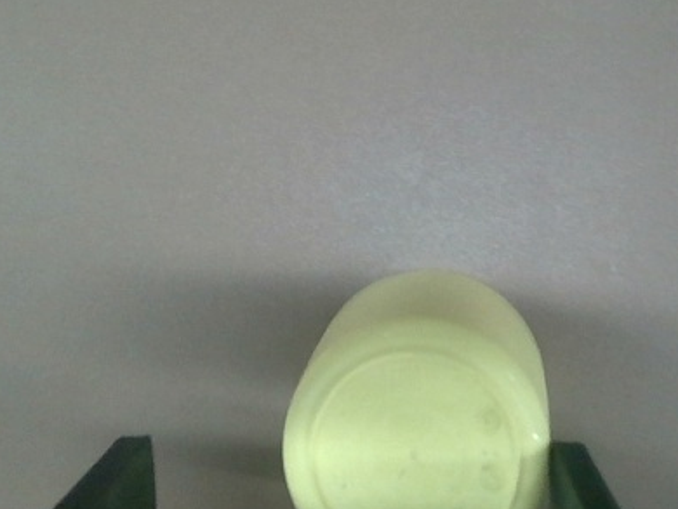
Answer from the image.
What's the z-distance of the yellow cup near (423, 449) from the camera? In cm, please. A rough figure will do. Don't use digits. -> Fourteen centimetres
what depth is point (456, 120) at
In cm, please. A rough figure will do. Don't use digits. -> Twenty-two centimetres
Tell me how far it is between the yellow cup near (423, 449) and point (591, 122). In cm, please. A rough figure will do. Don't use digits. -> Thirteen centimetres
